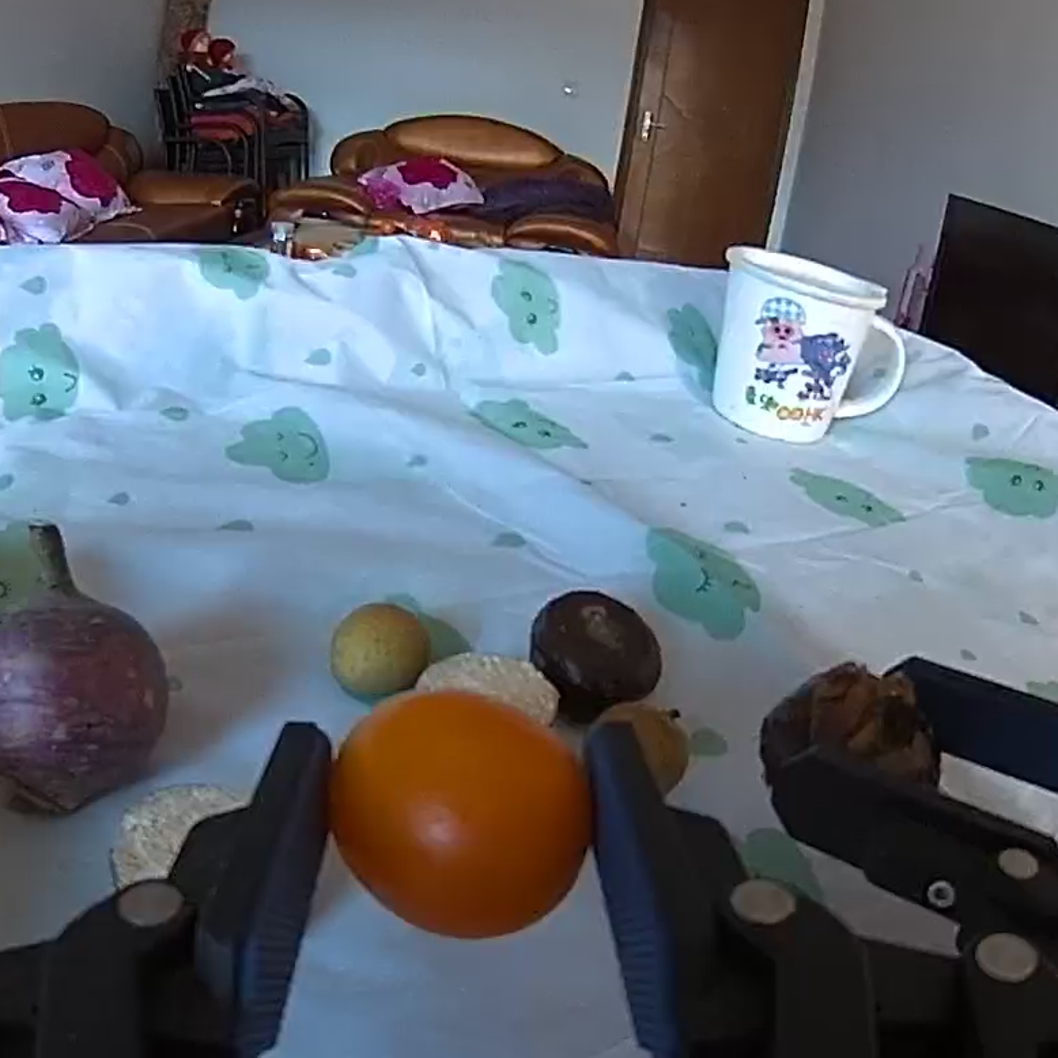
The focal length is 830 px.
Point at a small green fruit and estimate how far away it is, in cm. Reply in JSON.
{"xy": [380, 650], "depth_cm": 22.0}
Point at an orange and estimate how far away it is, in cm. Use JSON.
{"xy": [461, 813], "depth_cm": 10.1}
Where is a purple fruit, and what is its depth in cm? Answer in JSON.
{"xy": [63, 695], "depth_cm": 16.0}
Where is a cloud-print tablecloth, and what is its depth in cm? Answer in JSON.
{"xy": [346, 423], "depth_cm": 37.7}
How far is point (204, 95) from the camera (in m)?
3.63
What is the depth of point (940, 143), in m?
2.36
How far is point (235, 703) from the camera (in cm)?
21.6
